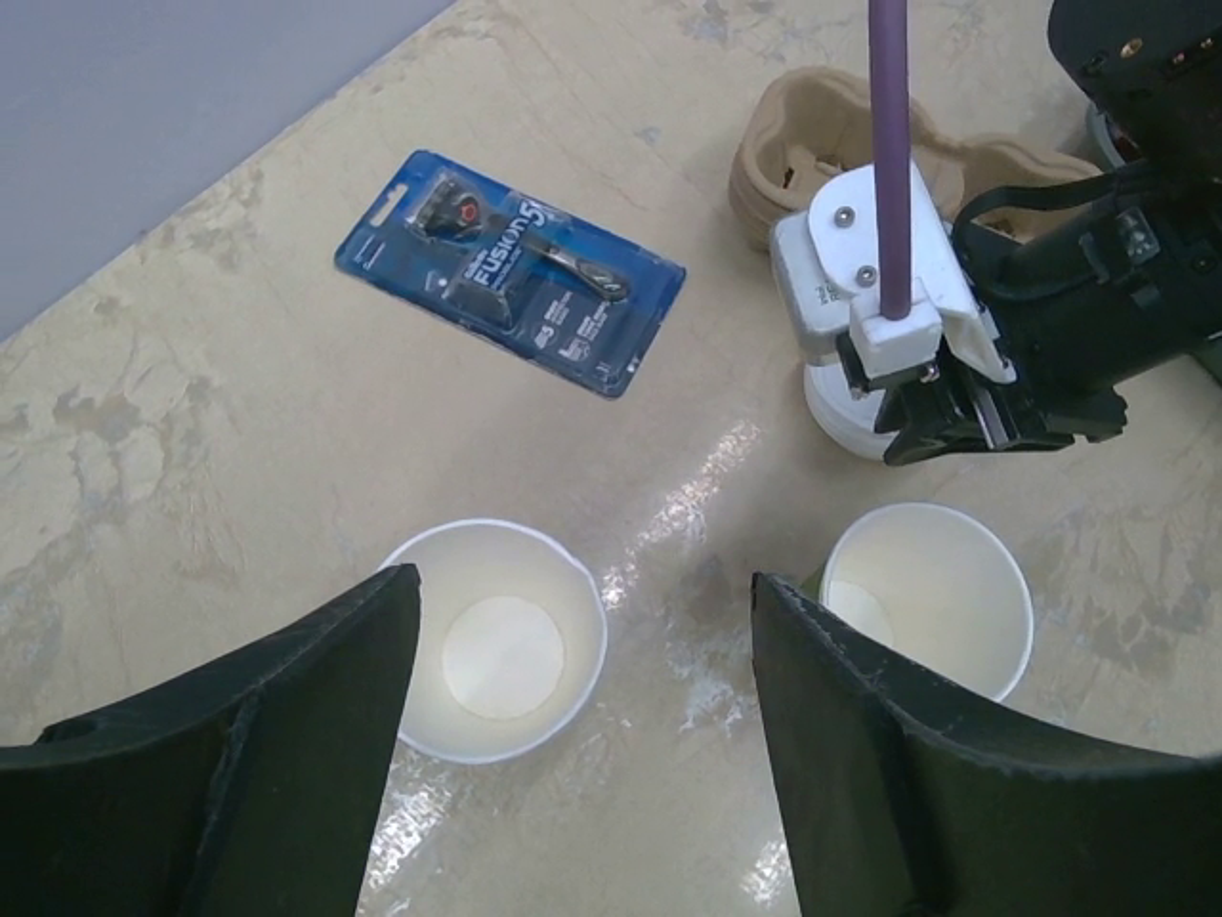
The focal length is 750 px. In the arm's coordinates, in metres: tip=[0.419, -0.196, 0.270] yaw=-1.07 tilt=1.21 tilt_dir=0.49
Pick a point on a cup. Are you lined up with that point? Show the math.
Cup: pixel (510, 650)
Spot straight below the gripper: (584, 664)
Gap right in the image ≈ -0.037 m
Gap up in the image ≈ 0.018 m
Image right, in the arm's axes = (cos(yaw), sin(yaw)) = (cos(-1.07), sin(-1.07)) = (0.480, -0.877)
Image up, in the arm's axes = (-sin(yaw), cos(yaw)) = (0.877, 0.480)
Move = gap right × image right + gap up × image up = -0.037 × (0.480, -0.877) + 0.018 × (0.877, 0.480) = (-0.002, 0.041) m
New position = tip + move = (0.419, -0.196) + (-0.002, 0.041) = (0.417, -0.155) m
Distance to move = √((-0.002)² + 0.041²) = 0.041 m
Lined up (within 0.02 m)? 0.041 ≥ 0.02, so no
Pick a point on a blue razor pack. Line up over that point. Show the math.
Blue razor pack: pixel (485, 256)
Spot straight below the gripper: (584, 664)
Gap right in the image ≈ -0.061 m
Gap up in the image ≈ 0.240 m
Image right, in the arm's axes = (cos(yaw), sin(yaw)) = (cos(-1.07), sin(-1.07)) = (0.480, -0.877)
Image up, in the arm's axes = (-sin(yaw), cos(yaw)) = (0.877, 0.480)
Move = gap right × image right + gap up × image up = -0.061 × (0.480, -0.877) + 0.240 × (0.877, 0.480) = (0.181, 0.169) m
New position = tip + move = (0.419, -0.196) + (0.181, 0.169) = (0.600, -0.027) m
Distance to move = √(0.181² + 0.169²) = 0.248 m
Lined up to begin with (within 0.02 m)? 0.248 ≥ 0.02, so no
